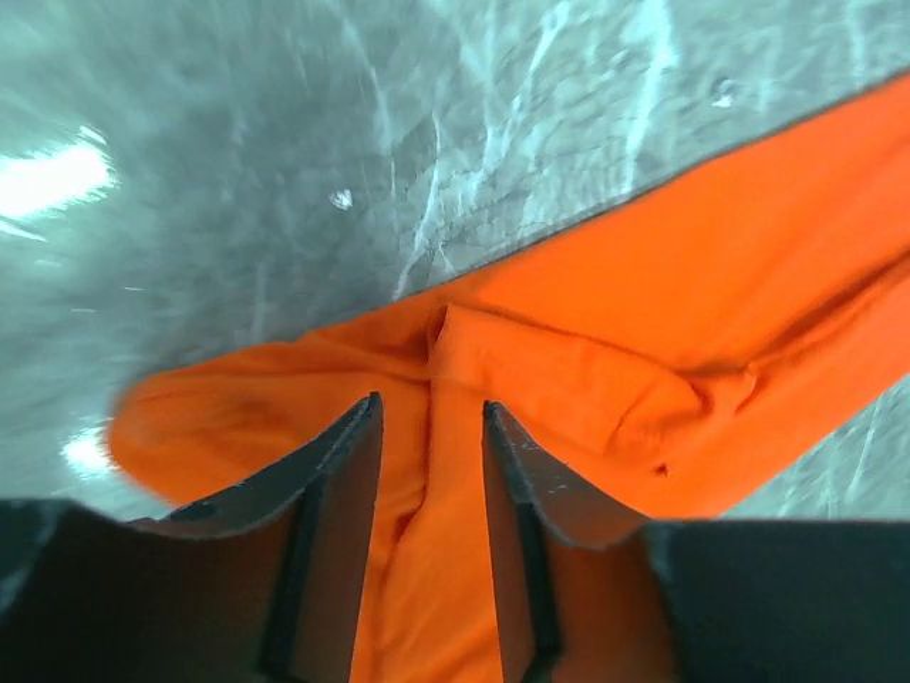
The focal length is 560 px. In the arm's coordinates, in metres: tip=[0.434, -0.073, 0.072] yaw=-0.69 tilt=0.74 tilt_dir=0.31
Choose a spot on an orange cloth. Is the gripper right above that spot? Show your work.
Orange cloth: pixel (684, 340)
Going straight down, the gripper lands at: (372, 359)
Offset right in the image ≈ 0.159 m
Offset up in the image ≈ -0.012 m (as if seen from straight overhead; perspective puts the point's pixel above the landing spot)
Image right, in the arm's axes = (cos(yaw), sin(yaw)) = (cos(-0.69), sin(-0.69)) = (0.771, -0.637)
Image up, in the arm's axes = (-sin(yaw), cos(yaw)) = (0.637, 0.771)
Move = offset right × image right + offset up × image up = 0.159 × (0.771, -0.637) + (-0.012) × (0.637, 0.771) = (0.115, -0.111) m
New position = tip + move = (0.434, -0.073) + (0.115, -0.111) = (0.549, -0.184) m
Length of the move = √(0.115² + (-0.111)²) = 0.160 m
Lined up (within 0.02 m)? 0.160 ≥ 0.02, so no
